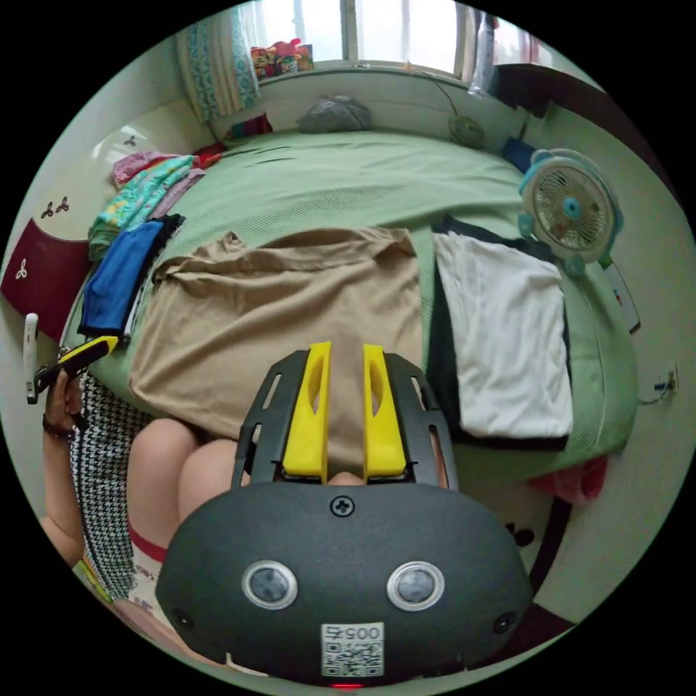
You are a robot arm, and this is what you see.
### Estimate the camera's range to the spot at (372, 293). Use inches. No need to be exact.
about 12 inches

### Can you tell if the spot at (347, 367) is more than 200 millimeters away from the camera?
yes

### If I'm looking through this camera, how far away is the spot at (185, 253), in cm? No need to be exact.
about 36 centimeters

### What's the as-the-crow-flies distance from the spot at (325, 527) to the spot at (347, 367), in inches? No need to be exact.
about 9 inches

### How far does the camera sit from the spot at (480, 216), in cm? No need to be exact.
about 37 centimeters

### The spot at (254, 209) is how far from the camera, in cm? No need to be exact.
about 41 centimeters

